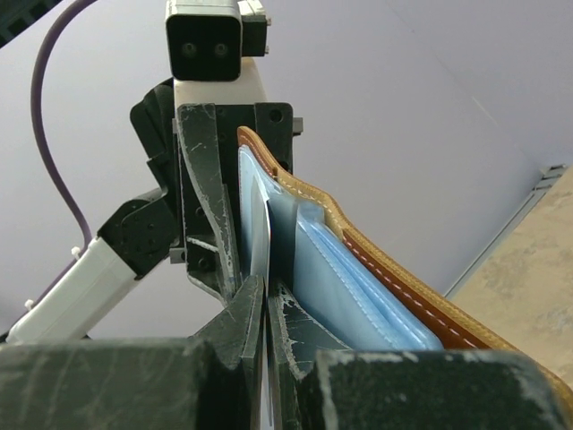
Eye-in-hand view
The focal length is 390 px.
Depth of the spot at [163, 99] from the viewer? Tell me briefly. About 29.3 cm.
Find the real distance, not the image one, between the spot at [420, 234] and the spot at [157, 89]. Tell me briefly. About 63.6 cm, straight-line.
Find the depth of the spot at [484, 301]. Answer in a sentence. The depth is 62.6 cm.
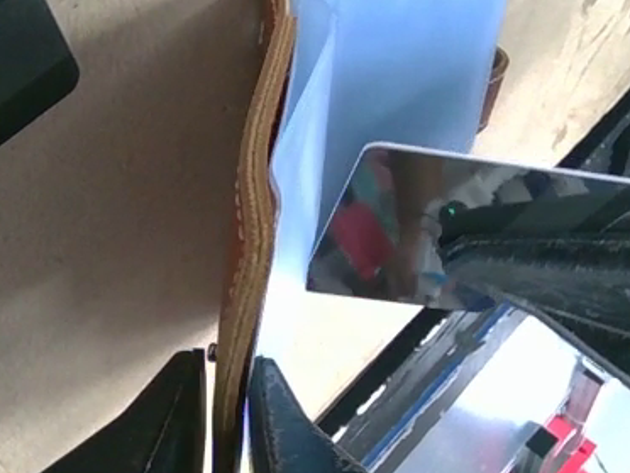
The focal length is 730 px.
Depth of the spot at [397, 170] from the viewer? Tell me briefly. About 16.7 cm.
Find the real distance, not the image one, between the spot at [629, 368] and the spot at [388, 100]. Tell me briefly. About 8.8 cm, straight-line.
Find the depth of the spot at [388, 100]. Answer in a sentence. The depth is 17.6 cm.
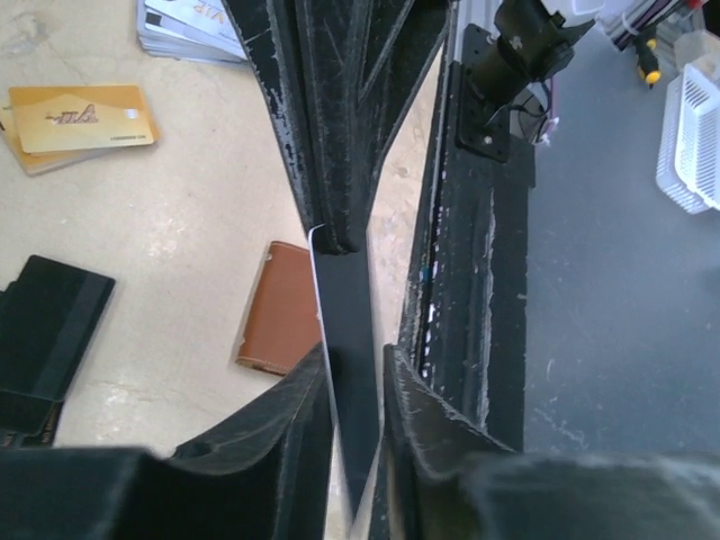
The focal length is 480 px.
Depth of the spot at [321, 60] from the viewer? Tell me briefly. About 10.4 cm.
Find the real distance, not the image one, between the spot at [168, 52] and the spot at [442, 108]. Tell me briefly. About 29.1 cm, straight-line.
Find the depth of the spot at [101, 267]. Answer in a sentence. The depth is 35.5 cm.
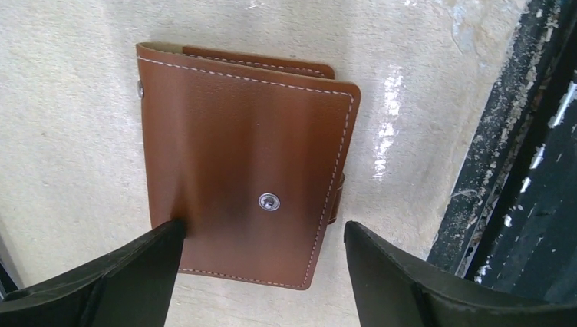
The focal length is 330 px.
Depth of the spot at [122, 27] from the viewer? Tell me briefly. About 12.0 cm.
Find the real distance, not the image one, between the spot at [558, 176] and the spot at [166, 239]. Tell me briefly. About 16.9 cm, straight-line.
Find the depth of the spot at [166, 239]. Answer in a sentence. The depth is 12.3 cm.
